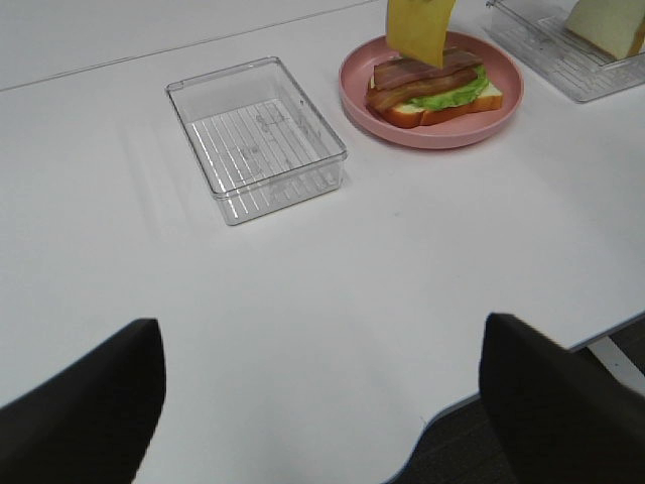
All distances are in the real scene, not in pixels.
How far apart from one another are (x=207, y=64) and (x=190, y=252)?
0.32 metres

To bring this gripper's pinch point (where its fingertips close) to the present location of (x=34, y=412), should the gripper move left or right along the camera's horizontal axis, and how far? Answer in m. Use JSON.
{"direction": "left", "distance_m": 0.044}

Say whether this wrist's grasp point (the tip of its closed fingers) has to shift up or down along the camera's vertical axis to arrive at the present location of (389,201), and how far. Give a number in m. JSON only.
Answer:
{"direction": "up", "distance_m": 0.050}

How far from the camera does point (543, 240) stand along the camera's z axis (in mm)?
454

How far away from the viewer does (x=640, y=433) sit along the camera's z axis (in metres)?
0.07

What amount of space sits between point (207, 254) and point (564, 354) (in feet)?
1.27

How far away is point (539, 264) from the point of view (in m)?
0.44

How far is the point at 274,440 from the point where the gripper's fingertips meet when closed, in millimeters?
257

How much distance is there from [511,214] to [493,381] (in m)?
0.39

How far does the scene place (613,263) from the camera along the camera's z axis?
43.5 cm

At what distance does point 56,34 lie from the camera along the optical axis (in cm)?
72.2

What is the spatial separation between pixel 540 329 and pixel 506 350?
325 mm

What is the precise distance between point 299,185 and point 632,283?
30.0 cm

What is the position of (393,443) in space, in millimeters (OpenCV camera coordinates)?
(50, 153, 343)

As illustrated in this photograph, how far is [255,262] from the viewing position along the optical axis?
446 mm

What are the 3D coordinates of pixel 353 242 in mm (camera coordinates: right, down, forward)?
(30, 21, 459)

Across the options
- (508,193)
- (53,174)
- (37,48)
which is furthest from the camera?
(37,48)

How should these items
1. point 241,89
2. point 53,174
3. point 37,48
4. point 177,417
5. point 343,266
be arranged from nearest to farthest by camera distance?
1. point 177,417
2. point 343,266
3. point 53,174
4. point 241,89
5. point 37,48

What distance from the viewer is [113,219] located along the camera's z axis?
48.5 cm

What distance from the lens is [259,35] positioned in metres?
0.71

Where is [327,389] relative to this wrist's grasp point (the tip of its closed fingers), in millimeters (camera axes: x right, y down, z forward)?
(5, 93, 248)

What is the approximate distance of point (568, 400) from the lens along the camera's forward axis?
0.276 ft

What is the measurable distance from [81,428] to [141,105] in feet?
1.90

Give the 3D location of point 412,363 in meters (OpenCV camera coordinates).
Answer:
(0.070, 0.109, 0.380)

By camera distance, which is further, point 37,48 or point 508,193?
point 37,48

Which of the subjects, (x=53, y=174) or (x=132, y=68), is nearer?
(x=53, y=174)

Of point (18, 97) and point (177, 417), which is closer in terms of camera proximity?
point (177, 417)
